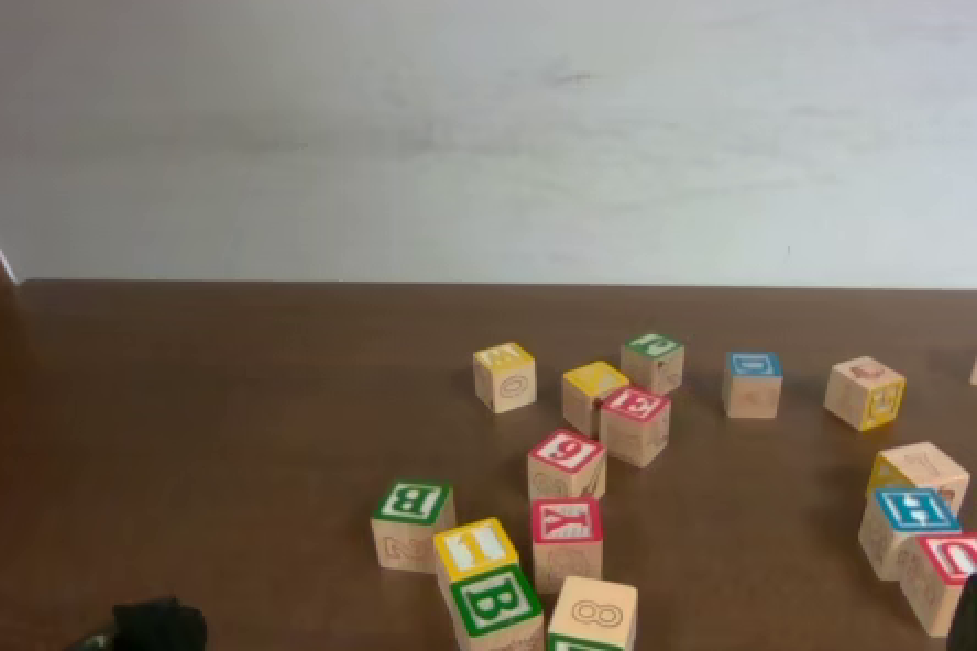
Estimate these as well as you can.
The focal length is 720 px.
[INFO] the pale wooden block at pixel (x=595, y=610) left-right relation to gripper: right
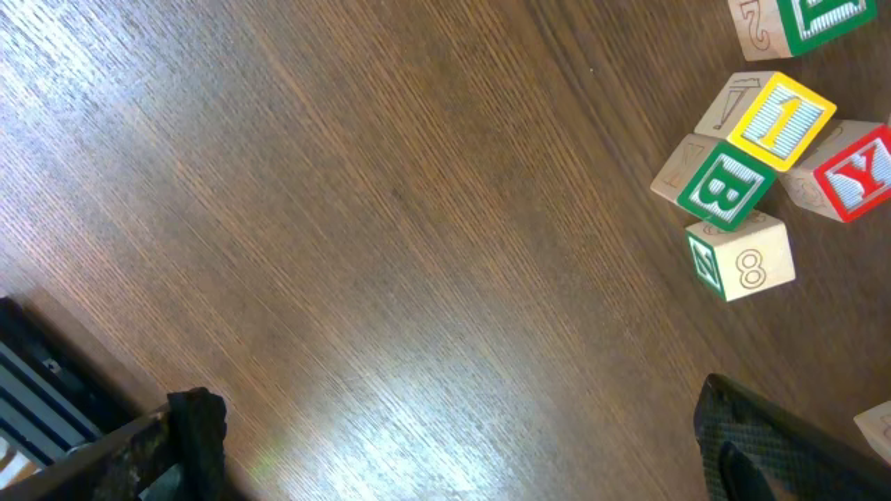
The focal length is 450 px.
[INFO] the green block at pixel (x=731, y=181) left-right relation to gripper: right
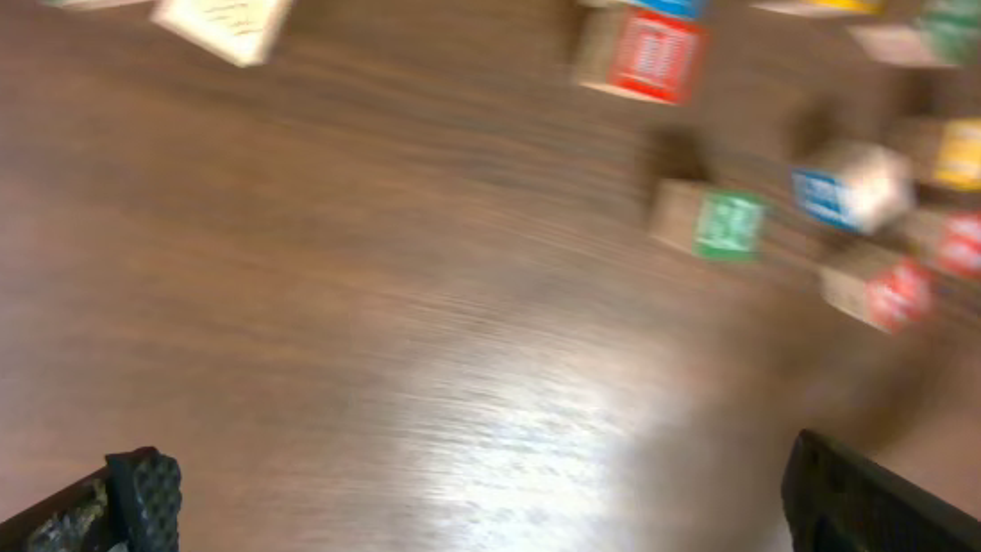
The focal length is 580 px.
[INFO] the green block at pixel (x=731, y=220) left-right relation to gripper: right
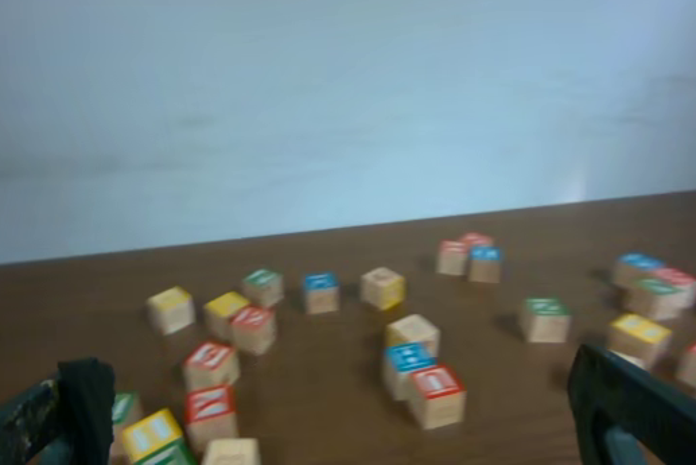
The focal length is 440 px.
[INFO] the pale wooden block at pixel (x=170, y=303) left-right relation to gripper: left
